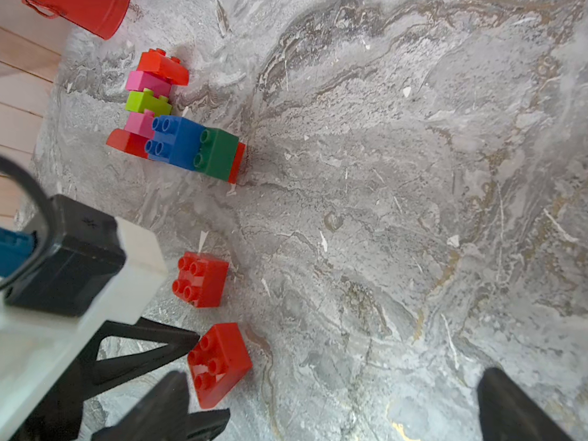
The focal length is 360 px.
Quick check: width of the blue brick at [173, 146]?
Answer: 1.4 in
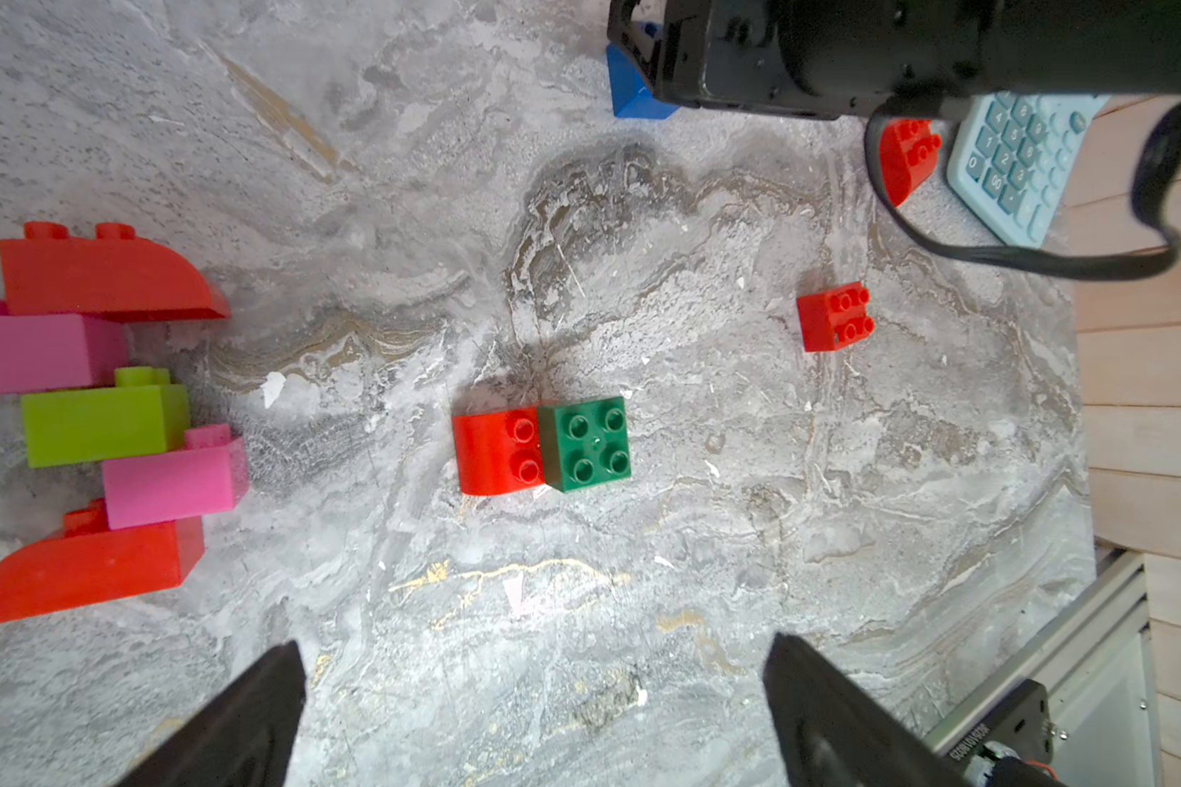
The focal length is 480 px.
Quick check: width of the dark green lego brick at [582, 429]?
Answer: 1.4 in
